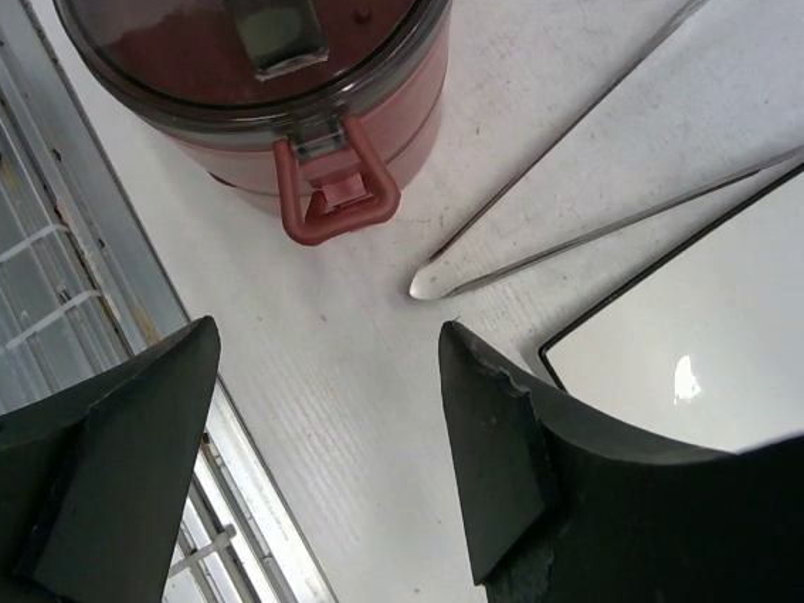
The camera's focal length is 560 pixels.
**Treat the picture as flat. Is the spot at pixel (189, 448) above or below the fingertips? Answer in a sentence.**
In the picture, the spot at pixel (189, 448) is below the fingertips.

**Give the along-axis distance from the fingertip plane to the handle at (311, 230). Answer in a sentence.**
The handle at (311, 230) lies ahead of the gripper tips, along the gripper axis, by 0.041 m.

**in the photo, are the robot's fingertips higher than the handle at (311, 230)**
No.

